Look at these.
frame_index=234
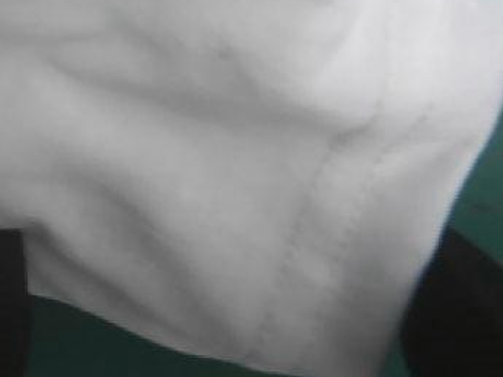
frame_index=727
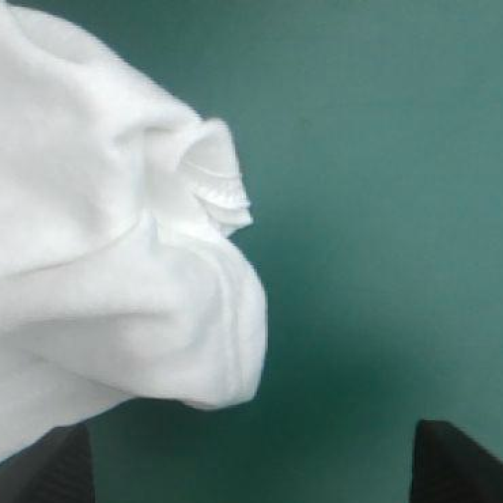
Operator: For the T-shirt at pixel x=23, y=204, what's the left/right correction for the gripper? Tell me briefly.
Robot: Best guess: 4.6 cm to the left.
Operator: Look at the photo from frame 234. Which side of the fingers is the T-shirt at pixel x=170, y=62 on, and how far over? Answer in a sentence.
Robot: My estimate is 0.5 cm to the left.
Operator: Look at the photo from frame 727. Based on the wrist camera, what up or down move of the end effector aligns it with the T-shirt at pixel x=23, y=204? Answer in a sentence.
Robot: Move 4.1 cm up.
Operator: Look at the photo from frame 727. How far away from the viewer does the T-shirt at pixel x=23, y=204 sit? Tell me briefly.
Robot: Close to 14.1 cm.
